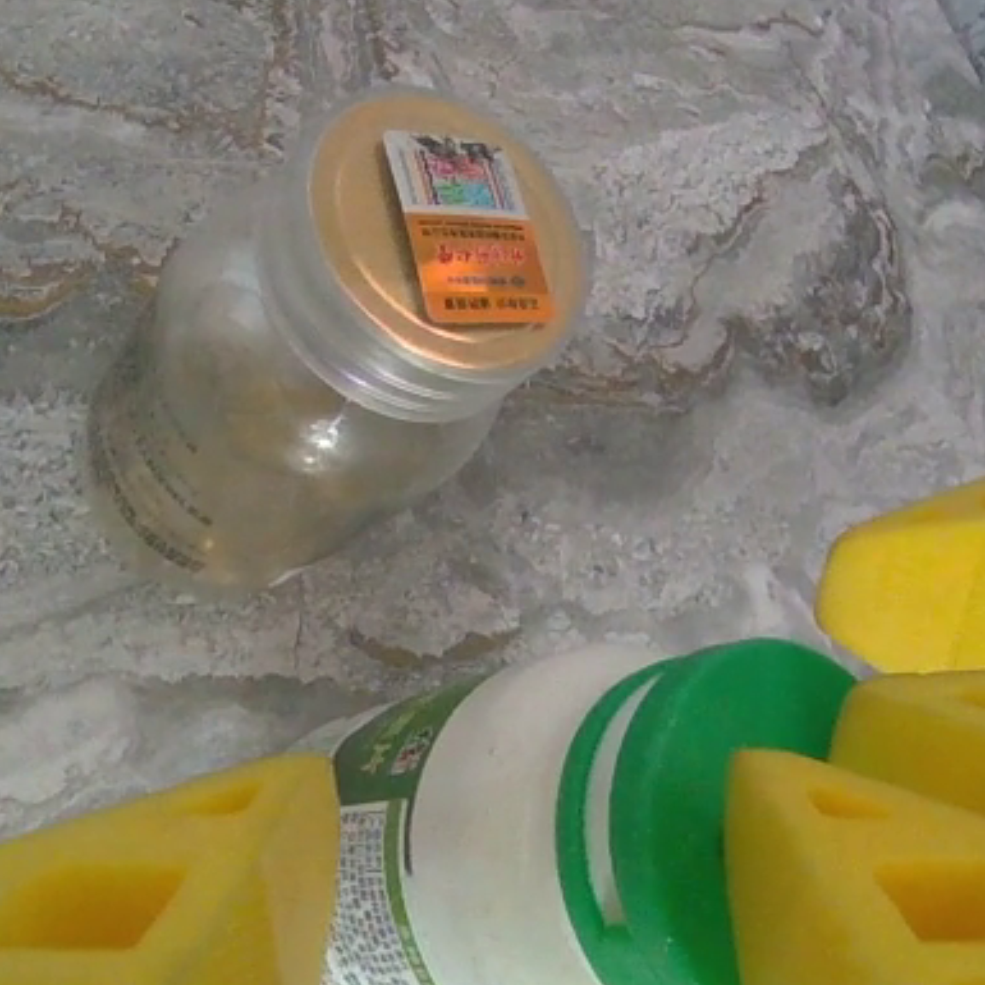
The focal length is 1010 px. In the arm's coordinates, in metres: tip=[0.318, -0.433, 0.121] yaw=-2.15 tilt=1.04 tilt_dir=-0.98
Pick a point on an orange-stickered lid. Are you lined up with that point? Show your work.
Orange-stickered lid: pixel (454, 239)
Going straight down, the gripper lands at: (391, 833)
Gap right in the image ≈ -0.010 m (measured parallel to the ground, though from here the point appears right of the landing spot)
Gap up in the image ≈ 0.061 m
Image right, in the arm's axes = (cos(yaw), sin(yaw)) = (cos(-2.15), sin(-2.15)) = (-0.547, -0.837)
Image up, in the arm's axes = (-sin(yaw), cos(yaw)) = (0.837, -0.547)
Move = gap right * image right + gap up * image up = -0.010 * (-0.547, -0.837) + 0.061 * (0.837, -0.547) = (0.057, -0.025) m
Goal = tip + move = (0.318, -0.433) + (0.057, -0.025) = (0.375, -0.458) m
Distance to move = sqrt(0.057^2 + (-0.025)^2) = 0.062 m
Lined up (within 0.02 m)? 0.062 >= 0.02, so no
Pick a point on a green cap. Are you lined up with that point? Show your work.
Green cap: pixel (709, 763)
Going straight down, the gripper lands at: (391, 833)
Gap right in the image ≈ 0.015 m
Gap up in the image ≈ 0.004 m
Image right, in the arm's axes = (cos(yaw), sin(yaw)) = (cos(-2.15), sin(-2.15)) = (-0.547, -0.837)
Image up, in the arm's axes = (-sin(yaw), cos(yaw)) = (0.837, -0.547)
Move = gap right * image right + gap up * image up = 0.015 * (-0.547, -0.837) + 0.004 * (0.837, -0.547) = (-0.005, -0.015) m
Goal = tip + move = (0.318, -0.433) + (-0.005, -0.015) = (0.313, -0.448) m
Distance to move = sqrt((-0.005)^2 + (-0.015)^2) = 0.016 m
Lined up (within 0.02 m)? 0.016 < 0.02, so yes
